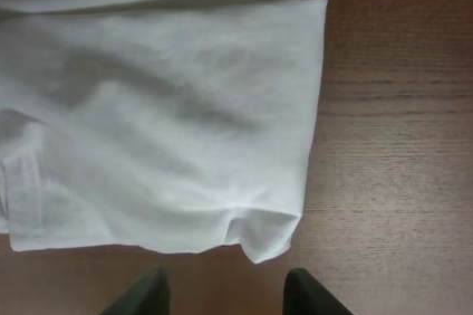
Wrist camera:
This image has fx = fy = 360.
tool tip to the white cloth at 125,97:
0.134m
